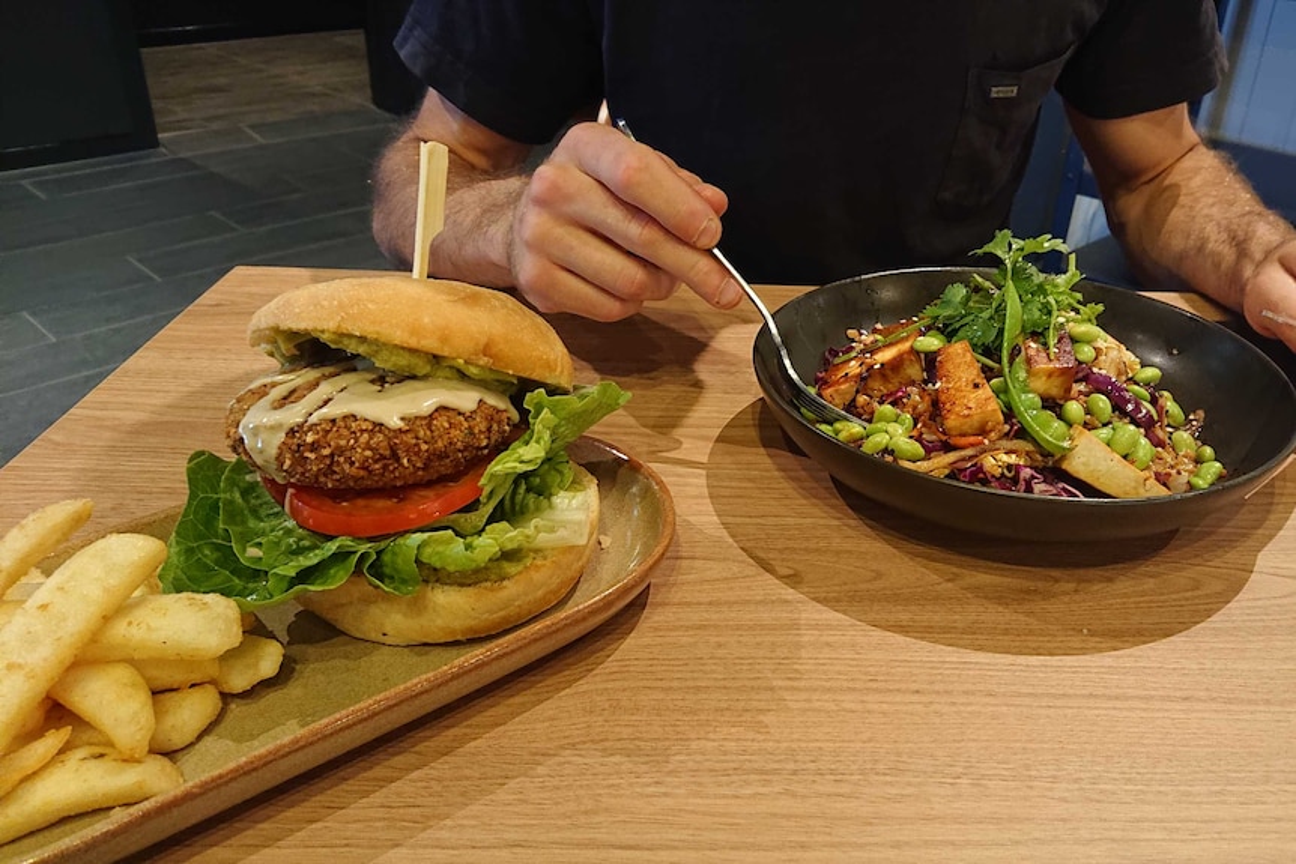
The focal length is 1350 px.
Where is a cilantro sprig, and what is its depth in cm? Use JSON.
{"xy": [1017, 320], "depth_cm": 54.8}
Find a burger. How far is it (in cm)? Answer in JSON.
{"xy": [396, 466], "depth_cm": 45.5}
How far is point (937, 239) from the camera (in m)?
0.78
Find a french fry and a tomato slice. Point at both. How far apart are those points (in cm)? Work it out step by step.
French fry: pixel (167, 628), depth ≈ 38.5 cm
Tomato slice: pixel (382, 505), depth ≈ 45.7 cm
Difference in the image plane ≈ 5.7 cm
Depth difference = 45.7 − 38.5 = 7.2 cm
Total distance = √(difference in the image plane² + depth difference²) = √(5.7² + 7.2²) = 9.2 cm
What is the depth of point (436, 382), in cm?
47.5
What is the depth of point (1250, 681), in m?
0.44
